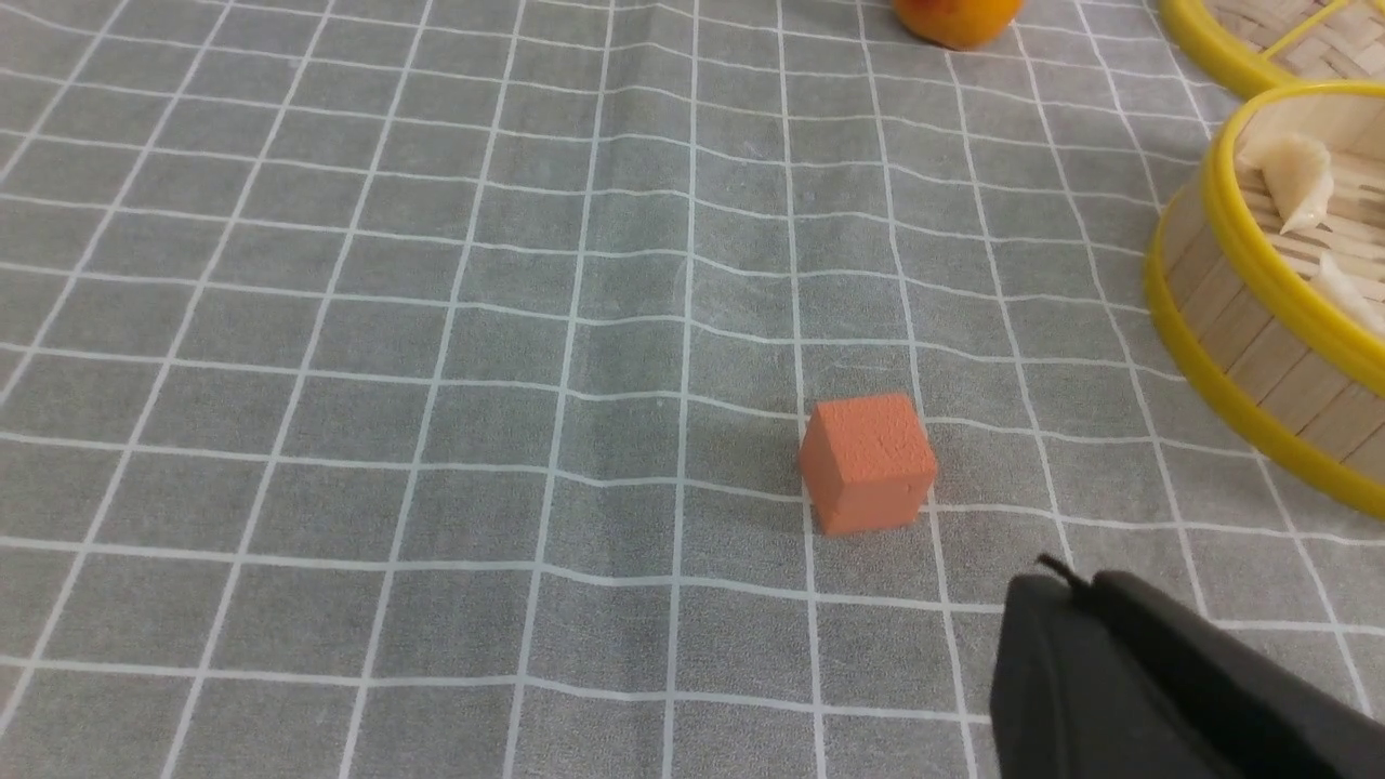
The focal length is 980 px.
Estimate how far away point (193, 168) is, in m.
0.431
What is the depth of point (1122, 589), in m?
0.109
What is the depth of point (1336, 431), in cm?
38.0
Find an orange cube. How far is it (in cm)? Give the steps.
Pixel: (868, 463)
Opposite edges: (859, 398), (875, 529)
Span in the image = sqrt((875 - 859)^2 + (529 - 398)^2) = 132 px
Actual span: about 4.8 cm
Depth = focal length * actual span / span in the image = 980 * 4.8 / 132 = 35.6 cm
